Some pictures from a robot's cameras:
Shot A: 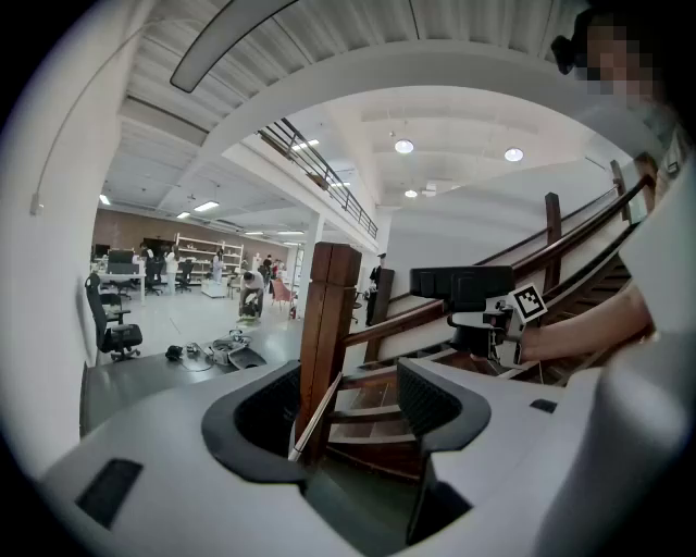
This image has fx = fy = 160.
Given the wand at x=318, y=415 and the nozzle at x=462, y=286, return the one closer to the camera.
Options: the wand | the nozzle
the nozzle
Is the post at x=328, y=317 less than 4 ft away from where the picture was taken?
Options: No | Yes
Yes
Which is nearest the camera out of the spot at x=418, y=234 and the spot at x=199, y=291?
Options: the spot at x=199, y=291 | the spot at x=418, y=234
the spot at x=418, y=234
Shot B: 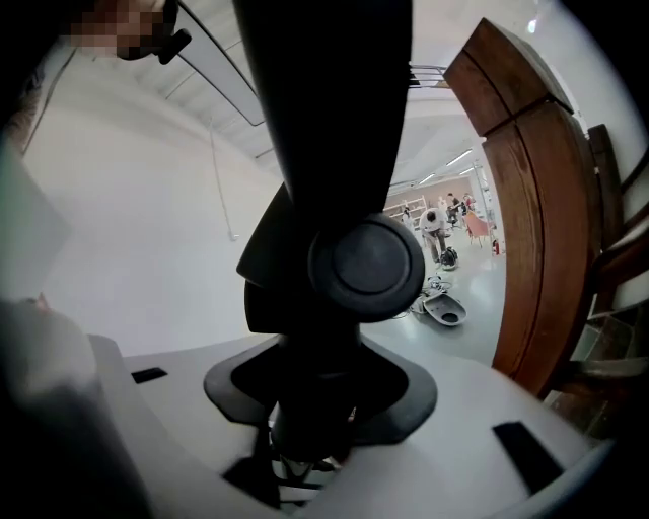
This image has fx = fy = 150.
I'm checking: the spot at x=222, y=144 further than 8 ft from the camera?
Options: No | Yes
No
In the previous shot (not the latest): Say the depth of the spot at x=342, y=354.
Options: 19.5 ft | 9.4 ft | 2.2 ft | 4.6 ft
2.2 ft
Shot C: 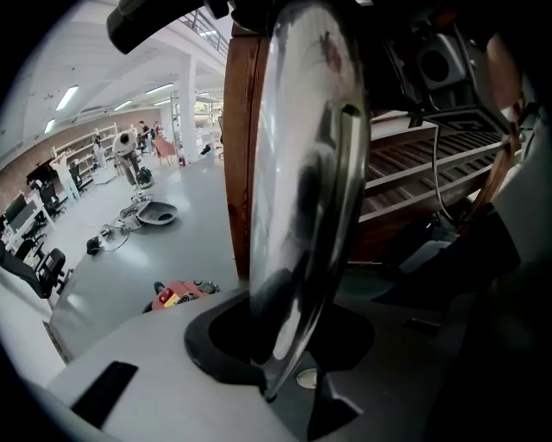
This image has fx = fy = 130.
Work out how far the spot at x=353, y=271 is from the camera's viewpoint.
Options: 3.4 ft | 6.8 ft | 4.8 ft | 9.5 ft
3.4 ft
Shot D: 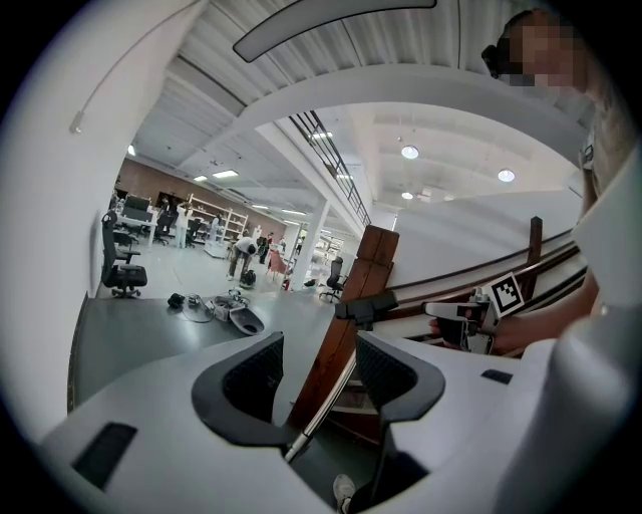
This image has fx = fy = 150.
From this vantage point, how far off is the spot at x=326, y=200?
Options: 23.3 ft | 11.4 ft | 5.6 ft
11.4 ft
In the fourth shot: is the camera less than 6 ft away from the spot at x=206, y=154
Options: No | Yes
No
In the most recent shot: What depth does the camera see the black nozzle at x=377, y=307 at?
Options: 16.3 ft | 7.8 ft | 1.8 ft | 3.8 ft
1.8 ft
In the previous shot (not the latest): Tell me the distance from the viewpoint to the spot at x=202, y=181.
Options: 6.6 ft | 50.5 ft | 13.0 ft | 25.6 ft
6.6 ft
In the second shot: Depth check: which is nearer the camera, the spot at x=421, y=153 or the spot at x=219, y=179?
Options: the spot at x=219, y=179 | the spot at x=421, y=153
the spot at x=219, y=179
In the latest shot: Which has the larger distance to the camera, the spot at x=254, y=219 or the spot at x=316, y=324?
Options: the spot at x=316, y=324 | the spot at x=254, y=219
the spot at x=254, y=219
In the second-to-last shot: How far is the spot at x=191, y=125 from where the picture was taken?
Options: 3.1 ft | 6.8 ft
6.8 ft
